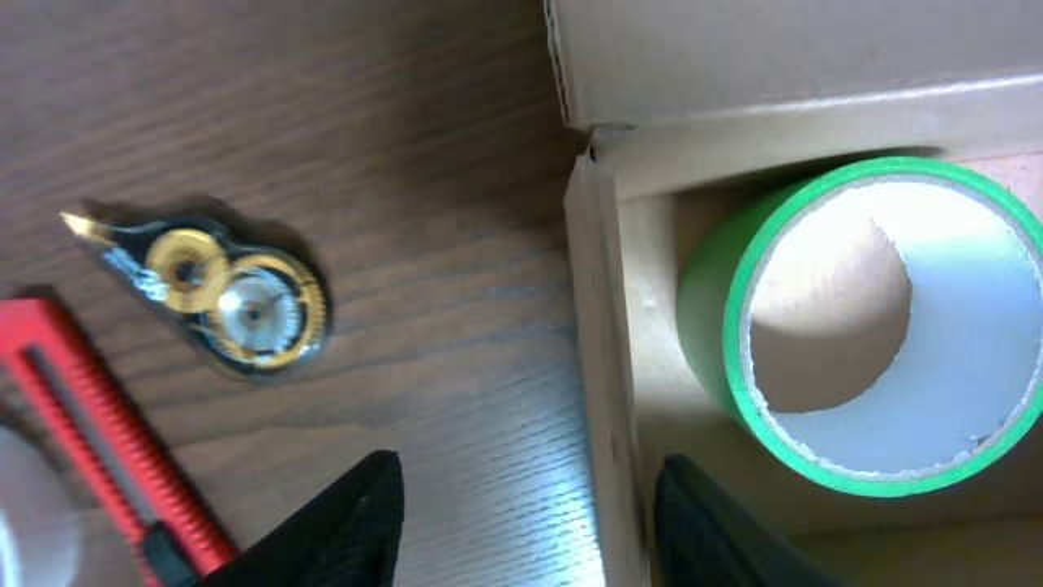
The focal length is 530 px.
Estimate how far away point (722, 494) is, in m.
0.075
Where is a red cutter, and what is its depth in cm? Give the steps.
Pixel: (147, 496)
Edges: (73, 461), (138, 415)
Apparent size = √((138 − 73)² + (461 − 415)²) = 80 px
True size ≈ 2.9 cm
Distance from the camera = focal length × true size / apparent size = 530 × 2.9 / 80 = 19.2 cm
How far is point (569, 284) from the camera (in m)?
0.199
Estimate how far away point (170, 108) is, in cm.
19.8
